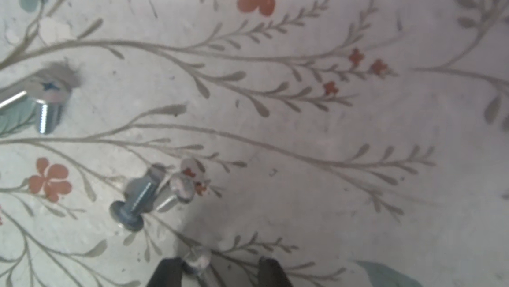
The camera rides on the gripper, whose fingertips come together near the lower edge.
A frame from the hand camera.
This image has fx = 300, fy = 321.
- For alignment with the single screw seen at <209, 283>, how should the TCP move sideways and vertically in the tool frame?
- left by 0.4 cm, down by 0.7 cm
